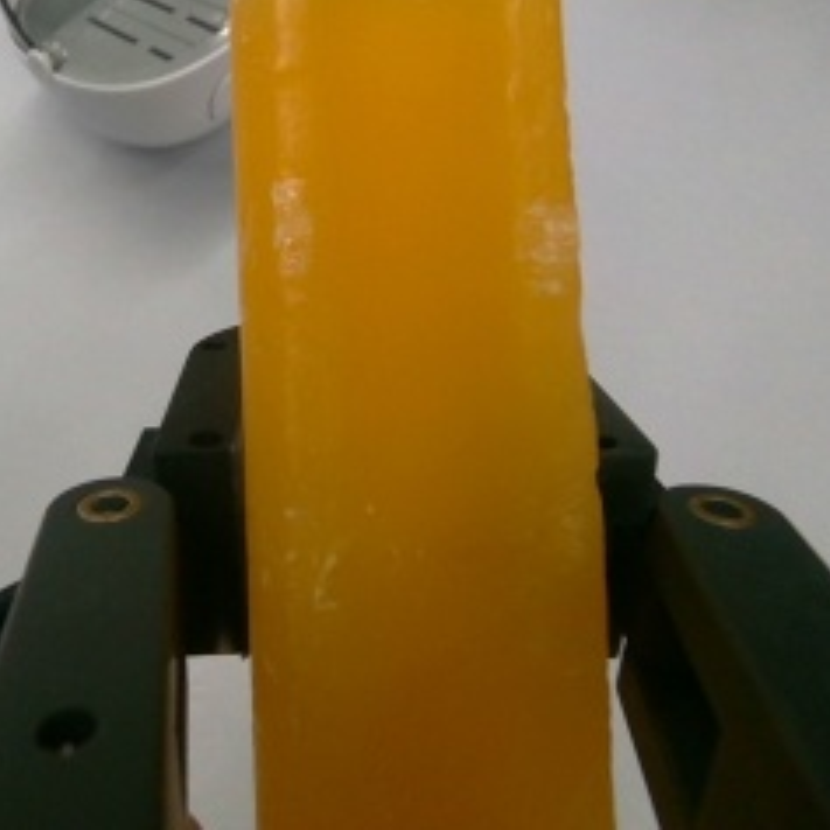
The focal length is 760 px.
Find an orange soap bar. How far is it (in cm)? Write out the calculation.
Pixel: (422, 506)
Opposite edges: (247, 415), (590, 404)
Apparent size = √((590 − 247)² + (415 − 404)²) = 343 px
Actual size ≈ 3.5 cm
Distance = focal length × actual size ÷ apparent size = 760 × 3.5 ÷ 343 = 7.8 cm
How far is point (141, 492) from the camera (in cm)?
7.9
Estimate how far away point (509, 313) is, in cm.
7.6
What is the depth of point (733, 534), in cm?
7.3
